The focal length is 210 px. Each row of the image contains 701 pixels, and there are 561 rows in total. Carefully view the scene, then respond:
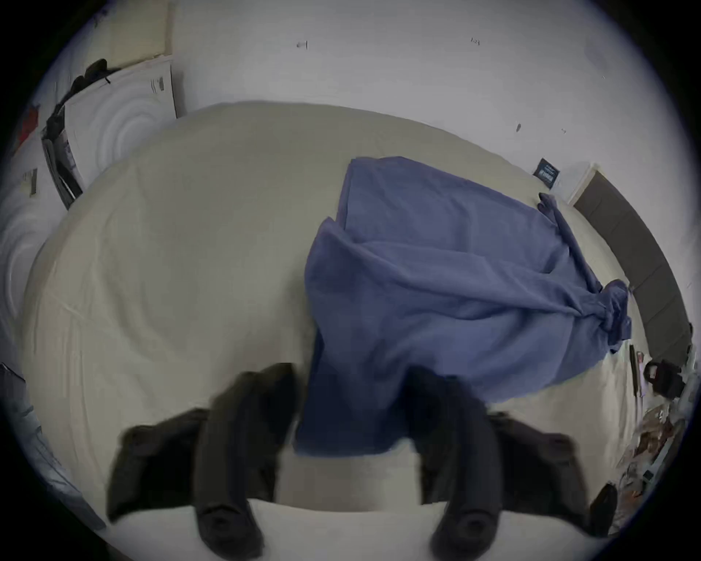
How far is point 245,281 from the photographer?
0.14m

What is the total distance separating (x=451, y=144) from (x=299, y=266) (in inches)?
23.70

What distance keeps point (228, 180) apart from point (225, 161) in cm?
6.7

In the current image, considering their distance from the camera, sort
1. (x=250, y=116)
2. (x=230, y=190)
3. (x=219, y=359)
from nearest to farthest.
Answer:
(x=219, y=359) < (x=230, y=190) < (x=250, y=116)

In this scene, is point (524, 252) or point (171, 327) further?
point (524, 252)

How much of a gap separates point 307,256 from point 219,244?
7.9cm

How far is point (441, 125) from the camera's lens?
64.8cm

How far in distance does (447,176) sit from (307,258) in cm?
25.2

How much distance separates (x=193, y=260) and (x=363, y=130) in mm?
423

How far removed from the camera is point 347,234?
0.18 metres

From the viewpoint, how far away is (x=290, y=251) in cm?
15.9

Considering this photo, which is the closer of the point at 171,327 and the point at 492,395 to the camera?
the point at 171,327

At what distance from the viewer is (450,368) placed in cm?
14.1

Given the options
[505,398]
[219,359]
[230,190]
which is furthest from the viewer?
[230,190]

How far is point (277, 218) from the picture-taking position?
17.7 centimetres

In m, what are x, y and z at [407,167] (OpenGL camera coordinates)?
(0.078, 0.159, -0.252)

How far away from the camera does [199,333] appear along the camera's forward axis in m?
0.11

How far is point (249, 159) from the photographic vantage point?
23.7 cm

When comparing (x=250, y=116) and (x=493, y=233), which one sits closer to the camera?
(x=493, y=233)

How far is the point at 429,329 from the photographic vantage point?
14.9cm

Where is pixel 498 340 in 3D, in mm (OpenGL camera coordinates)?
(134, -54, -153)

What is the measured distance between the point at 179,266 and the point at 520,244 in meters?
0.39

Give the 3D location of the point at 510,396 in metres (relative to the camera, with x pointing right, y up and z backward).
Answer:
(0.137, -0.099, -0.124)
